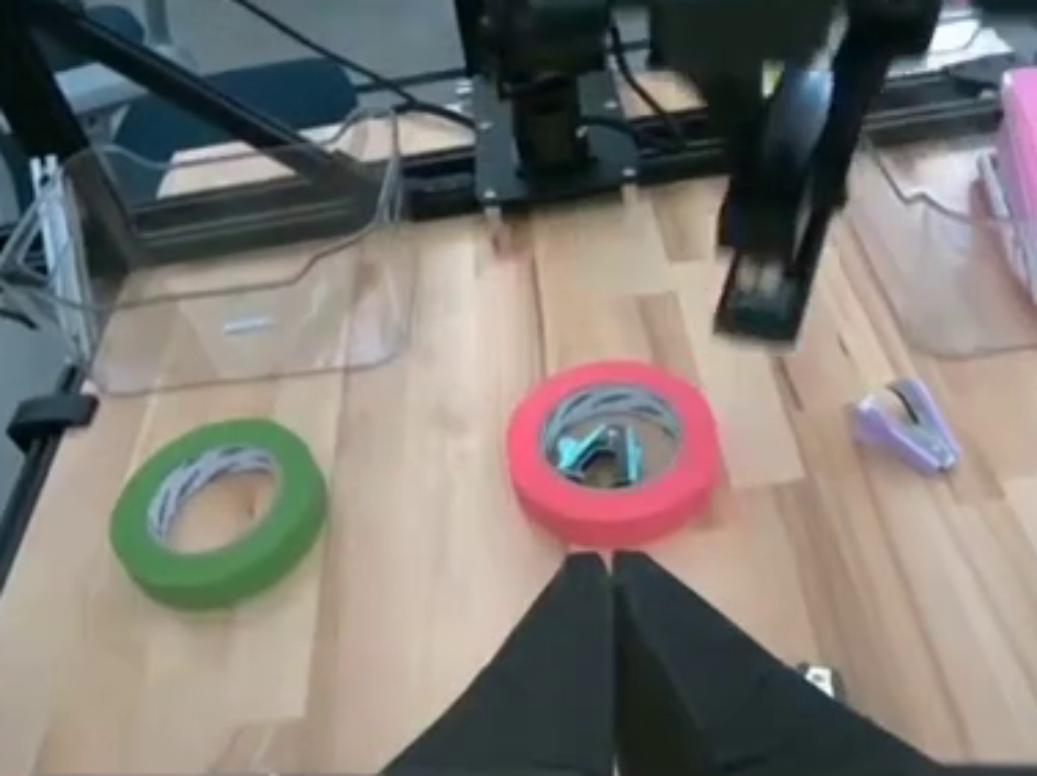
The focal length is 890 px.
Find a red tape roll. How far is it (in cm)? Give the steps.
Position in the image: (596, 516)
Edges: (508, 455), (720, 455)
Size in the image = 720 − 508 = 212 px
True size ≈ 11.6 cm
Depth = focal length × true size / size in the image = 890 × 11.6 / 212 = 48.7 cm
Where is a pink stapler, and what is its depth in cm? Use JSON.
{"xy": [1035, 176], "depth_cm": 54.1}
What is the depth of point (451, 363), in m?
0.598
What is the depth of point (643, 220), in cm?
67.4
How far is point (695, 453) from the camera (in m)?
0.485
